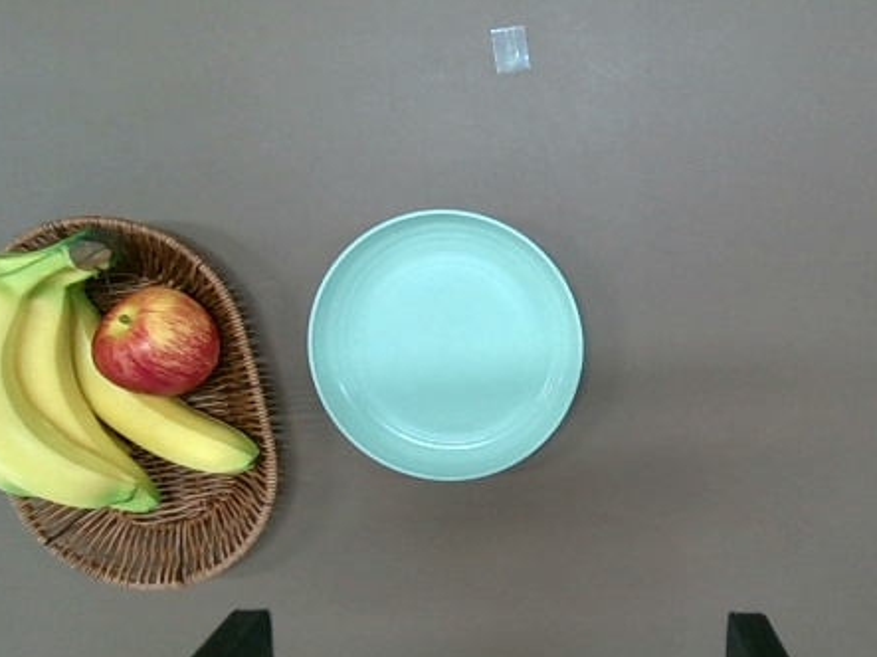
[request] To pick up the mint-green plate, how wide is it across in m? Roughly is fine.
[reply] 0.20
